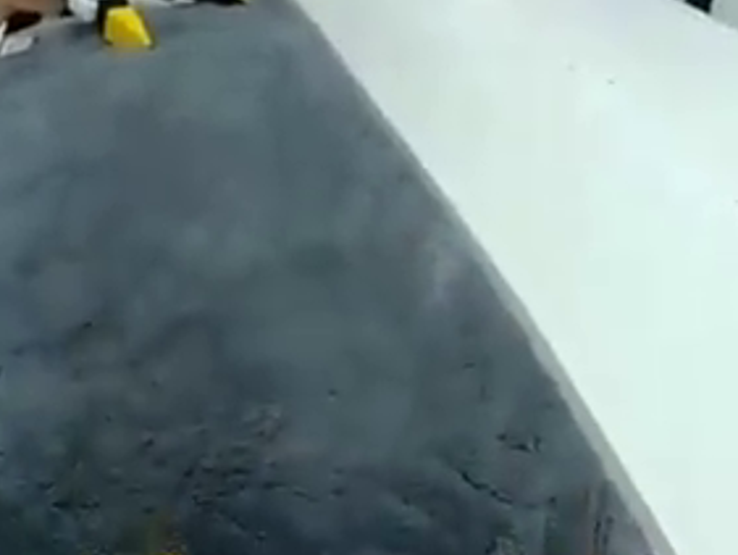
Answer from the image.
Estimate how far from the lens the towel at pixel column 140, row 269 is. Depth: 0.188 m.
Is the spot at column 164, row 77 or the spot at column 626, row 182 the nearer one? Looks like the spot at column 626, row 182.
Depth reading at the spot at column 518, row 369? 0.165 m, roughly.
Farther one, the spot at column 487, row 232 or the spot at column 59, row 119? Probably the spot at column 59, row 119.
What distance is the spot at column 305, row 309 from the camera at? 0.179 m from the camera.
